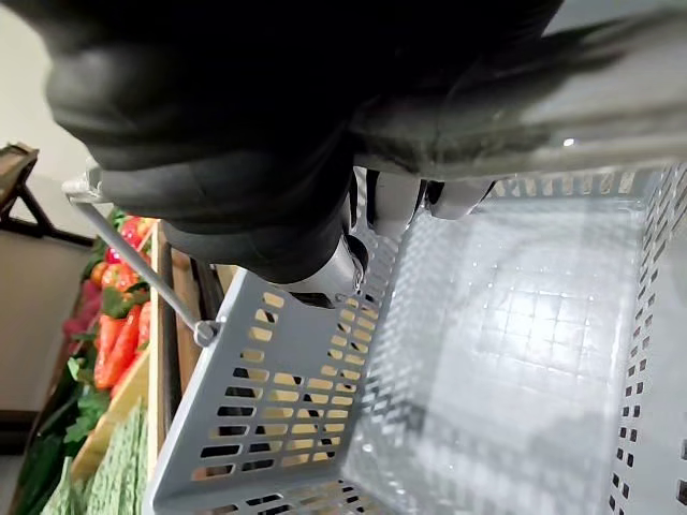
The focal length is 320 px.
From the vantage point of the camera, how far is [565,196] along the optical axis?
29.3 centimetres

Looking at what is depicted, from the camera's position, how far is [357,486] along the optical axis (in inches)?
11.99

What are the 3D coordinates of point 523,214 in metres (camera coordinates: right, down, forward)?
(0.181, -0.054, 0.310)

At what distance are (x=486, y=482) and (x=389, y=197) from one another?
27.9cm

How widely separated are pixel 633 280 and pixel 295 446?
307 millimetres

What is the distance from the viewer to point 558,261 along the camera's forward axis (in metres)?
0.282

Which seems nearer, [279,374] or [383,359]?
[279,374]

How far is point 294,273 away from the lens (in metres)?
0.083

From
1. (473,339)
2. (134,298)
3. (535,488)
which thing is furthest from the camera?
(134,298)

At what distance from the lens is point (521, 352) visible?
0.917 feet

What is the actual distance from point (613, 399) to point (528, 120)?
273mm

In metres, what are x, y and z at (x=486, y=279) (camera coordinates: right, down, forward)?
(0.146, 0.009, 0.312)

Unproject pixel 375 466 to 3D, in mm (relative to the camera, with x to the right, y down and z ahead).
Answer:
(39, 189, 311)

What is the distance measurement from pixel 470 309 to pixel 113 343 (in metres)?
0.701

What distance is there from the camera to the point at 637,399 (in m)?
0.205

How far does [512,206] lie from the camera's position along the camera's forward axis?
31.9 cm

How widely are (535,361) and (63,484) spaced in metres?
0.729

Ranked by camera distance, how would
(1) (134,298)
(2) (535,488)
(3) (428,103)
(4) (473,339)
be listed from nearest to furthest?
(3) (428,103), (2) (535,488), (4) (473,339), (1) (134,298)

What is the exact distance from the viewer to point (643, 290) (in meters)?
0.229

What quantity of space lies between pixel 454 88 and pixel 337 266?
1.99 inches

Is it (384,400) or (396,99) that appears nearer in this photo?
(396,99)

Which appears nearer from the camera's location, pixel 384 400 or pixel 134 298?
pixel 384 400

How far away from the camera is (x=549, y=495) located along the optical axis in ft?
0.775
